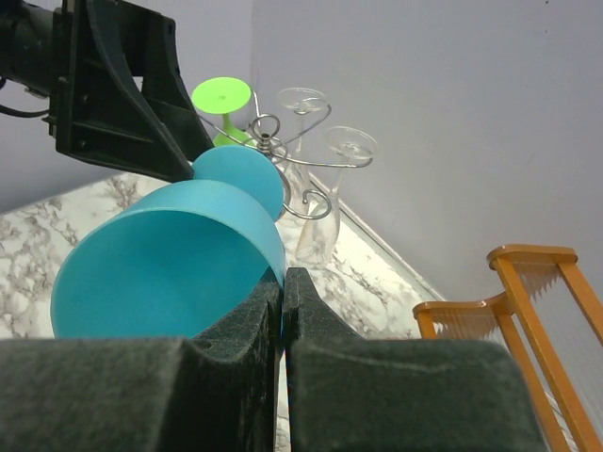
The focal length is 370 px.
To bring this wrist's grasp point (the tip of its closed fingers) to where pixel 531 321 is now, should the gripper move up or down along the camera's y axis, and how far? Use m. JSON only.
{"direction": "down", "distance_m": 0.078}

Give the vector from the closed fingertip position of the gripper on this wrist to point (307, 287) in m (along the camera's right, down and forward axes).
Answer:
(0.008, 0.001, -0.032)

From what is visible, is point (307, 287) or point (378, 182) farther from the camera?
point (378, 182)

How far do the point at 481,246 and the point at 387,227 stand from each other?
0.208 m

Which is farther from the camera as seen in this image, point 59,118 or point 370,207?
point 370,207

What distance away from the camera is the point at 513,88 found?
0.494 metres

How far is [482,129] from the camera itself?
550 millimetres

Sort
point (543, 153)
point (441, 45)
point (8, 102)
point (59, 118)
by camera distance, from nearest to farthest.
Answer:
1. point (59, 118)
2. point (543, 153)
3. point (441, 45)
4. point (8, 102)

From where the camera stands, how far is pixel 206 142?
11.99 inches

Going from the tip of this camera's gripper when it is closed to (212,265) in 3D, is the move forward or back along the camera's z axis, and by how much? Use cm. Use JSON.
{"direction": "forward", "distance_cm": 3.5}

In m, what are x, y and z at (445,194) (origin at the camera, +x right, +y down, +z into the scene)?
(0.250, -0.059, 0.651)

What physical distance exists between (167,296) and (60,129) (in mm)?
147

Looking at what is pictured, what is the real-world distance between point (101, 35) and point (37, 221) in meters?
0.645

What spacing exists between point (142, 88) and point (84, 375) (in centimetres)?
30.7

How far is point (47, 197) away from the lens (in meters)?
0.785

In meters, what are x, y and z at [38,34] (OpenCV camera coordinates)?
(-0.170, -0.124, 0.235)

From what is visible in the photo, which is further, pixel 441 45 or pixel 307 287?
pixel 441 45

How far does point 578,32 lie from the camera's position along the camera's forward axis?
420 mm

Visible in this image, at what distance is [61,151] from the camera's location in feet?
0.792

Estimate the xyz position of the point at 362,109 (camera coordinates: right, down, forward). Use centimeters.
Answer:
(11.4, -22.8, 71.6)

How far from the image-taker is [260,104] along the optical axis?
96.9 centimetres

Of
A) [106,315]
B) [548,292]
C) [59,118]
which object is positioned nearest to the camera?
[106,315]

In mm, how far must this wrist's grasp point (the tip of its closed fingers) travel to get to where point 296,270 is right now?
14

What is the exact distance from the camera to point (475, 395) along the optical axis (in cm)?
3.2

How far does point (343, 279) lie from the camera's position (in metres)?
0.732

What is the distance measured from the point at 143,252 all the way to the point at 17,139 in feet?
2.333

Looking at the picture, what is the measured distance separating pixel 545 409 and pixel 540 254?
197 mm
